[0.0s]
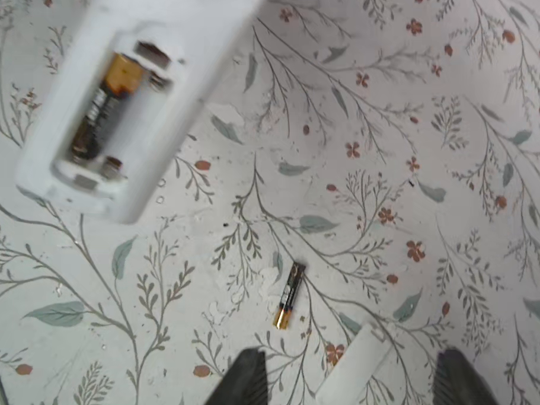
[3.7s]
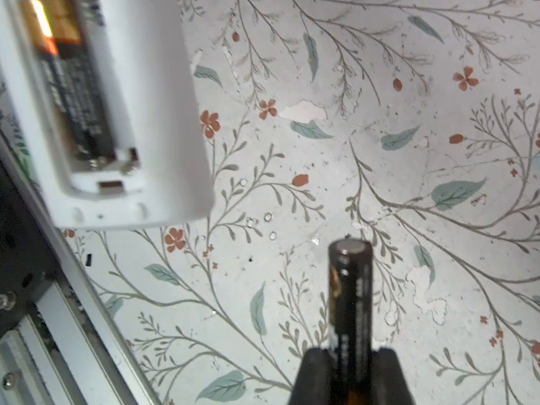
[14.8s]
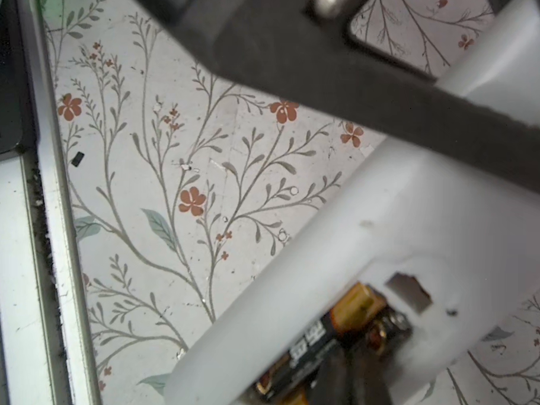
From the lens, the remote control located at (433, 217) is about 0.080 metres away.
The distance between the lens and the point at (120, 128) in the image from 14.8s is 0.263 metres.
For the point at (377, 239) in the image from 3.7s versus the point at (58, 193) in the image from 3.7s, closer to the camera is the point at (58, 193) in the image from 3.7s.
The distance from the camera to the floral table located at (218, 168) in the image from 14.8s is 0.254 metres.
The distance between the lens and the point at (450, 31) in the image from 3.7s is 0.224 metres.
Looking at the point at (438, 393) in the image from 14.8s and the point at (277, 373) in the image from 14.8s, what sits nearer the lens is the point at (277, 373) in the image from 14.8s.
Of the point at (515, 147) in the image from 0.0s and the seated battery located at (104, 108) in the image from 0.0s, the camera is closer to the seated battery located at (104, 108) in the image from 0.0s.
